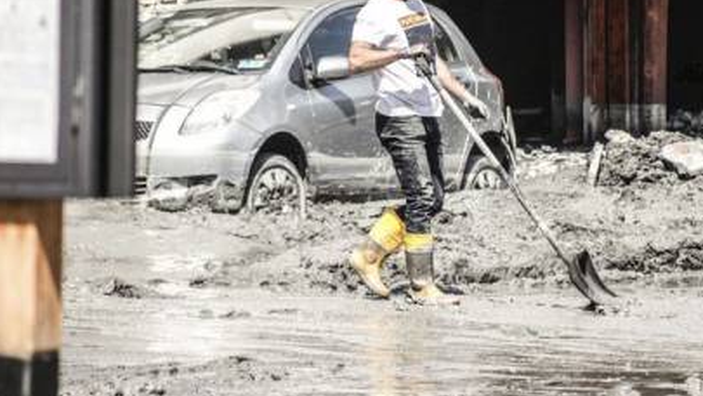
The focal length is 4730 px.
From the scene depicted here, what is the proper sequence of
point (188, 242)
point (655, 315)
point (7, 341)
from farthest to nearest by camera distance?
1. point (188, 242)
2. point (655, 315)
3. point (7, 341)

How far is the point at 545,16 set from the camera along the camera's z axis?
162 feet

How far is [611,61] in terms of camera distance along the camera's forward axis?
157 feet

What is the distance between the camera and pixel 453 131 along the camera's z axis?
32.6 metres

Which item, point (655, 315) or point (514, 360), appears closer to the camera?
point (514, 360)

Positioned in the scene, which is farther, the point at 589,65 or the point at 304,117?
the point at 589,65

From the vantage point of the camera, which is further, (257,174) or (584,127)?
(584,127)

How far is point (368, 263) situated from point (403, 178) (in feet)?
2.35

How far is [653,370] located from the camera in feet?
60.9

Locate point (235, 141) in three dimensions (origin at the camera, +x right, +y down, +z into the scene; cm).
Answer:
(-71, -34, 2875)

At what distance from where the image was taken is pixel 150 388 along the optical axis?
17.2m

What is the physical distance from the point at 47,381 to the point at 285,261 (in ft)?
62.0

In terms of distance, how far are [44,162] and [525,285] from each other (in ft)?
62.3

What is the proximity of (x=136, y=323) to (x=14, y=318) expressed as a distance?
13.9 m

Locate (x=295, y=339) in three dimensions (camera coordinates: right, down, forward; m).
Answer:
(-0.24, 0.61, 20.31)

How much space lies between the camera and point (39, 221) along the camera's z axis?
7.44 metres

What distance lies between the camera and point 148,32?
3237cm

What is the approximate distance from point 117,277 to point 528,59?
81.7 feet

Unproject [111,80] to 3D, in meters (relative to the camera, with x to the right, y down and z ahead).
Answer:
(-0.37, -0.18, 7.33)

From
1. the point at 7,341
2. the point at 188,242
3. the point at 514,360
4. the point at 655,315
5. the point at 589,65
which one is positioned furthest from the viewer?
the point at 589,65

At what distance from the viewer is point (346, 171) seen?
3090cm

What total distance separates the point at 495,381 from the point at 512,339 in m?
2.71

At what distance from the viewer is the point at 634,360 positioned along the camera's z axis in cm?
1922
